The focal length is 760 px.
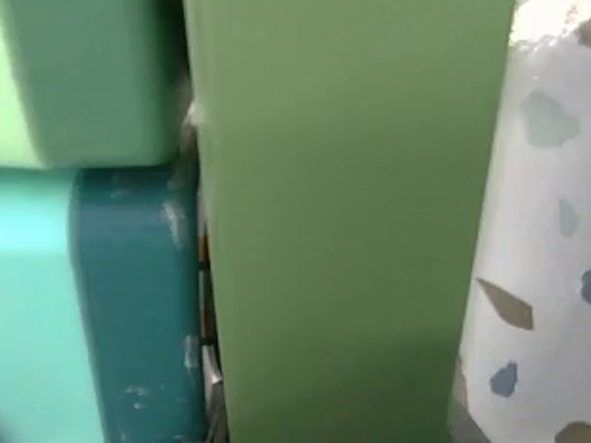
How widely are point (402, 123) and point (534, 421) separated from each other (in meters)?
0.130

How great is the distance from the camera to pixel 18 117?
0.251 ft

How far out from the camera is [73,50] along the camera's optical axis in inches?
2.89

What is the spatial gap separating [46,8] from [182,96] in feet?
0.051

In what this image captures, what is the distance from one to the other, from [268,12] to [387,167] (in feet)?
0.059

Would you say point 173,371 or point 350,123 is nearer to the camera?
point 350,123

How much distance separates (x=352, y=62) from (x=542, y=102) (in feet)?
0.346

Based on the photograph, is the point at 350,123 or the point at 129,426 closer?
the point at 350,123

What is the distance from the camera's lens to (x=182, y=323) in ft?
0.289

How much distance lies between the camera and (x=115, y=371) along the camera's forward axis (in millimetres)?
91

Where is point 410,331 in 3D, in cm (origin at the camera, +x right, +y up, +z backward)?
(1.3, -1.2, -8.3)

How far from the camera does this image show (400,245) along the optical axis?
0.077m

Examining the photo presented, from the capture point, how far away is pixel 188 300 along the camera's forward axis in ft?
0.285

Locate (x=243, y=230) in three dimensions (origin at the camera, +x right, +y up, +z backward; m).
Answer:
(-0.005, -0.001, -0.077)

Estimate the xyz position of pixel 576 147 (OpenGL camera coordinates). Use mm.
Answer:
(59, 15, -156)

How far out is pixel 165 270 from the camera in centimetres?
8.4

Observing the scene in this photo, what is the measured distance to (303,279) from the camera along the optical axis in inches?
3.14

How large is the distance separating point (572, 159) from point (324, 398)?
9.5 cm

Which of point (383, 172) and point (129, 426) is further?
point (129, 426)

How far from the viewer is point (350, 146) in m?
0.072

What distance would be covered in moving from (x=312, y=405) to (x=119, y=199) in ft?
0.107
